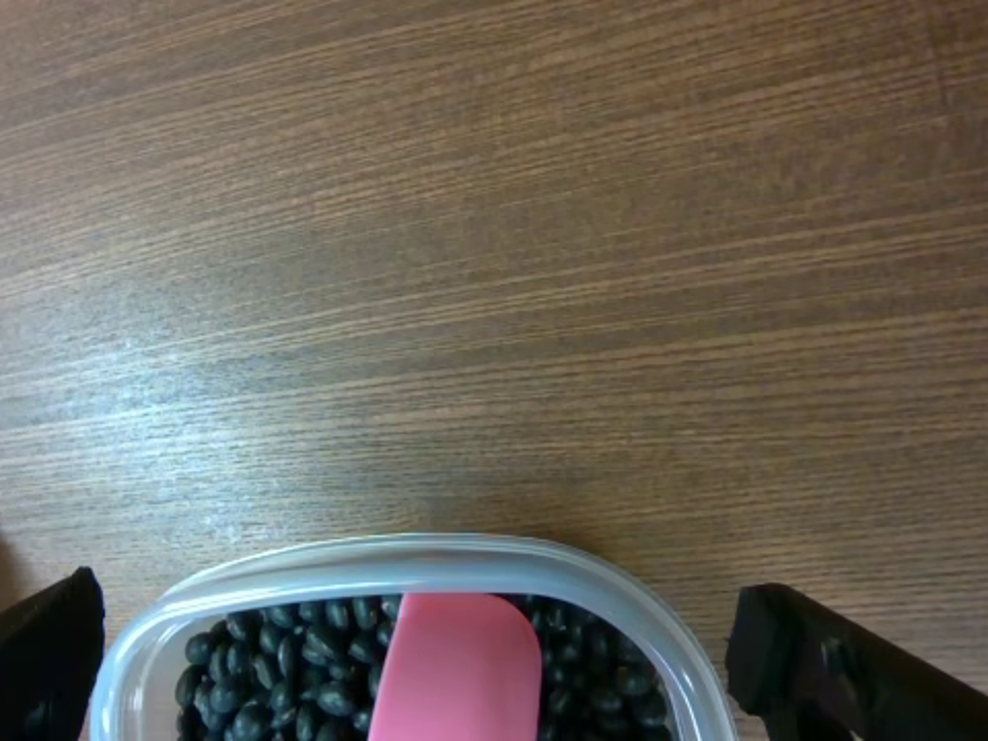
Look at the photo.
what correction lines the end effector up with the pink scoop? horizontal and vertical
(Unit: centimeters)
0.7 centimetres right, 5.2 centimetres down
